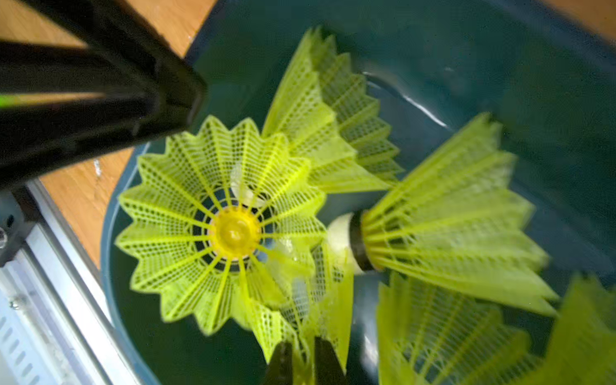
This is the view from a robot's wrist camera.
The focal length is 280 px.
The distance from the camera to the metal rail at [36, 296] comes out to 8.3 inches.
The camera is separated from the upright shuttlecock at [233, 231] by 4.6 inches.
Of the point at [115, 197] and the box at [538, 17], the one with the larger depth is the point at [115, 197].
